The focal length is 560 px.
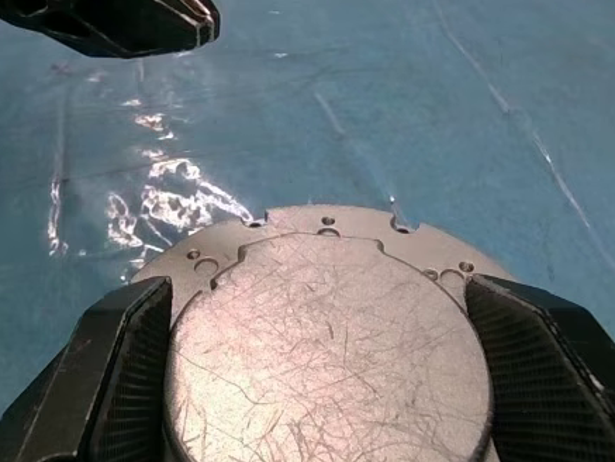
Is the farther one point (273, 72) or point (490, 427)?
point (273, 72)

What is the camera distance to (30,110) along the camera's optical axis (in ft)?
0.723

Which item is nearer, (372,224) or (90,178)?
(372,224)

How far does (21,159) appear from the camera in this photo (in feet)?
0.658

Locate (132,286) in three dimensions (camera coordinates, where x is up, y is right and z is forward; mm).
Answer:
(-10, -30, 94)

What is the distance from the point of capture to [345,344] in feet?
0.301

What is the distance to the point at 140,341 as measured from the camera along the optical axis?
0.259 ft

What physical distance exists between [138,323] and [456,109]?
0.597 ft

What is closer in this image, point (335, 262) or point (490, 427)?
point (490, 427)

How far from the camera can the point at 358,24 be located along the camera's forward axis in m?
0.272

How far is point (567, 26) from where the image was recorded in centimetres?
27.6

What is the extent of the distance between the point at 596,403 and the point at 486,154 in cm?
15.4

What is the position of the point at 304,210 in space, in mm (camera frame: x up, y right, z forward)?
(4, -1, 123)

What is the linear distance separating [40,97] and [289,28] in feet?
0.392

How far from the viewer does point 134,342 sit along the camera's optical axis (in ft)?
0.252

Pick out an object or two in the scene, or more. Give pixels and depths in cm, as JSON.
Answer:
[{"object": "flat scratched lid", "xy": [325, 382], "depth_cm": 8.6}]

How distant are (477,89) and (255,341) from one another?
0.184m

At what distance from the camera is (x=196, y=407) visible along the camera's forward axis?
0.082 metres
